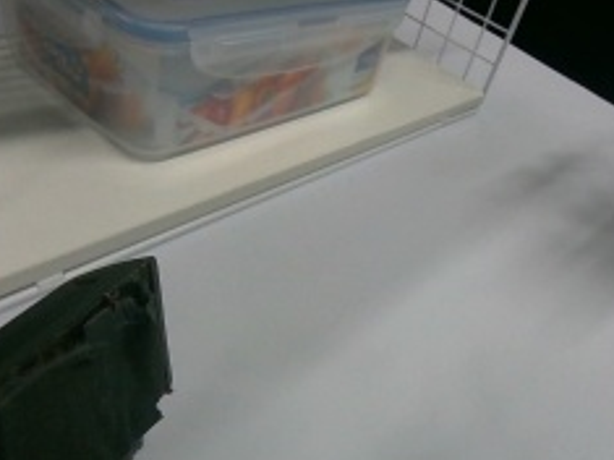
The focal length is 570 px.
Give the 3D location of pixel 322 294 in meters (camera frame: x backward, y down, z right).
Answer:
(-0.256, 0.029, 0.008)

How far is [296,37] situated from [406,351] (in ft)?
0.52

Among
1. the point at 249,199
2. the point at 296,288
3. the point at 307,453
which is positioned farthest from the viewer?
the point at 249,199

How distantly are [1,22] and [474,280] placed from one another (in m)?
0.29

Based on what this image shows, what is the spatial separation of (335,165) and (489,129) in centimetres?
15.8

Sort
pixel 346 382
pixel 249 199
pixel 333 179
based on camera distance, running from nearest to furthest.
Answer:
pixel 346 382, pixel 249 199, pixel 333 179

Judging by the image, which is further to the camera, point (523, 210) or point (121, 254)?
point (523, 210)

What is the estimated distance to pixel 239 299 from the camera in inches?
9.63

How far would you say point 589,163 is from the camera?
0.42 m

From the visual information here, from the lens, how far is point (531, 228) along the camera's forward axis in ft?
1.09

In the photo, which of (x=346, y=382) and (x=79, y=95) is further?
(x=79, y=95)

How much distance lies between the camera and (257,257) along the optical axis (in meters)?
0.27

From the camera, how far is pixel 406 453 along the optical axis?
202 millimetres

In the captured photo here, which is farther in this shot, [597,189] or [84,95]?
[597,189]

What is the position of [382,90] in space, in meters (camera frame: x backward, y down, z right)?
(-0.397, -0.097, 0.054)

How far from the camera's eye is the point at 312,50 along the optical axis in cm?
30.0

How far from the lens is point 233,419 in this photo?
20.1 cm

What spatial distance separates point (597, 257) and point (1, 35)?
358 millimetres

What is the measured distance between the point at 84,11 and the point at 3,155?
0.227ft

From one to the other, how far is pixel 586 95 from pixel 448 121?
0.22 metres

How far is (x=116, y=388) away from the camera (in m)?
0.08

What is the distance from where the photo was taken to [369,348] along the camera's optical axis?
0.24 m

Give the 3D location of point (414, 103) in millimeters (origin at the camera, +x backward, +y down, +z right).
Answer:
(-392, -88, 75)
